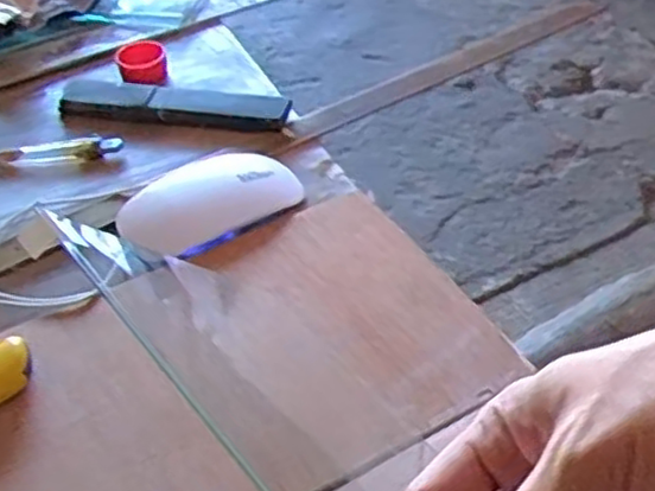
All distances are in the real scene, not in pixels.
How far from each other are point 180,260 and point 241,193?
6.9 cm

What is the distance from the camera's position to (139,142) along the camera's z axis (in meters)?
0.61

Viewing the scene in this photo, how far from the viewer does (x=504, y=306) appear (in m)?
1.50

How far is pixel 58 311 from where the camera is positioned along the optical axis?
1.603ft

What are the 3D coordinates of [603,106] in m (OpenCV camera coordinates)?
(0.644, -0.326, 1.950)

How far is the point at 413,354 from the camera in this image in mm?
458

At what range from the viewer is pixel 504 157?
182.1 centimetres

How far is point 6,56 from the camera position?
0.69m

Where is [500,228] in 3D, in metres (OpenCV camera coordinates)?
(0.347, -0.035, 1.669)

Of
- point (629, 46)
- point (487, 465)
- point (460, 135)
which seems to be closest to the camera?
point (487, 465)

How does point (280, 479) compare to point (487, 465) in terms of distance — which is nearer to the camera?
point (487, 465)

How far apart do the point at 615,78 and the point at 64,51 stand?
5.406ft

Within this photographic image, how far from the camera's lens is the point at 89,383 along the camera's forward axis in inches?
17.65

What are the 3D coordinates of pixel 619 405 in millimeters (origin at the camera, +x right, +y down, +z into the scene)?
(73, 40, 210)

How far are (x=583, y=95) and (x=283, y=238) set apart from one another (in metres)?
1.63

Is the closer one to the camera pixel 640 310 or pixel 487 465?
pixel 487 465

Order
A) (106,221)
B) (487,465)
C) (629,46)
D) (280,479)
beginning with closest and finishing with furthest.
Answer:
(487,465)
(280,479)
(106,221)
(629,46)

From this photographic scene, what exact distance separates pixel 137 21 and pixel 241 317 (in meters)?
0.36

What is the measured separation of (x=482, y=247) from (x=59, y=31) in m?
1.08

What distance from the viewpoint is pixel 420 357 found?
45.7 cm

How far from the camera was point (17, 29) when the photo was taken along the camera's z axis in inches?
27.34

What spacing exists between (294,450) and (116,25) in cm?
46.4

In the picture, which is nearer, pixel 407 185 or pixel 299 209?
pixel 299 209
